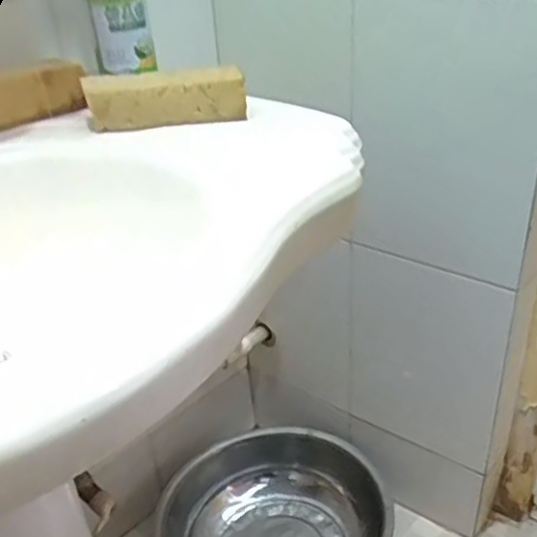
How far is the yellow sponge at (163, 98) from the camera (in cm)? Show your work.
Edges: (86, 105), (246, 94)
Actual size ~ 15.5 cm
Size in pixels = sqrt((246 - 86)**2 + (105 - 94)**2) = 160 px
Focal length ~ 660 px
Distance from the camera = focal length * actual size / size in pixels = 660 * 15.5 / 160 = 63.9 cm
